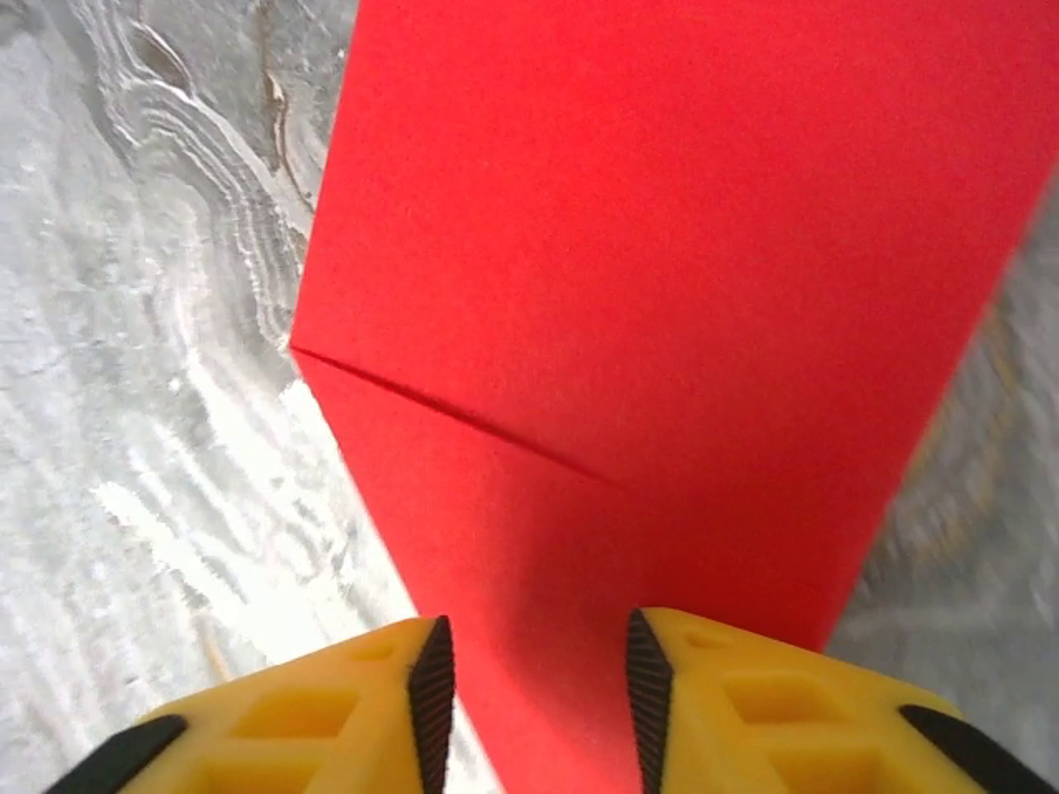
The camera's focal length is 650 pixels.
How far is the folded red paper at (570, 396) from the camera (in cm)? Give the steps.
Physical span ≈ 9.5 cm
Edge pixels: (315, 396), (940, 396)
Apparent span = 940 - 315 = 625 px
Distance from the camera = focal length · physical span / apparent span = 650 · 9.5 / 625 = 9.9 cm
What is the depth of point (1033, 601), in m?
0.086
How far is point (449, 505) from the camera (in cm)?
10.8
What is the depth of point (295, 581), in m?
0.121
